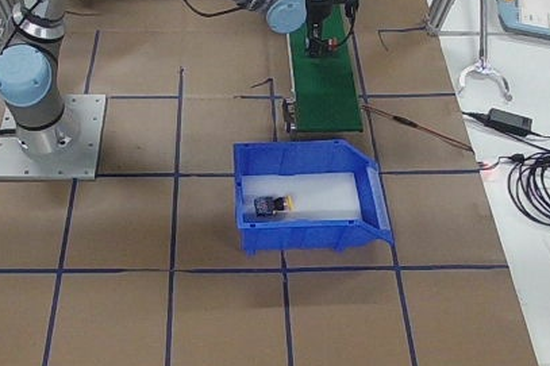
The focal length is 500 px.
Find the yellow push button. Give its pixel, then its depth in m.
(264, 205), 1.073 m
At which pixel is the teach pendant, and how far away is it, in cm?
(530, 3), 152.7 cm
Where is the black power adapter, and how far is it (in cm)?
(516, 123), 132.5 cm
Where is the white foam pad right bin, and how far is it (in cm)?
(316, 197), 111.2 cm
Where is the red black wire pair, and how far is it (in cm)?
(393, 116), 125.7 cm
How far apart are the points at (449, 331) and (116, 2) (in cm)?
124.1
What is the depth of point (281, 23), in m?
0.945
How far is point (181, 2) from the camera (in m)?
1.484
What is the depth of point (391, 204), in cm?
113.4
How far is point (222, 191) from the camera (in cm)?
115.4
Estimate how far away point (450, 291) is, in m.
1.031
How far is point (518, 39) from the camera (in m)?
1.495
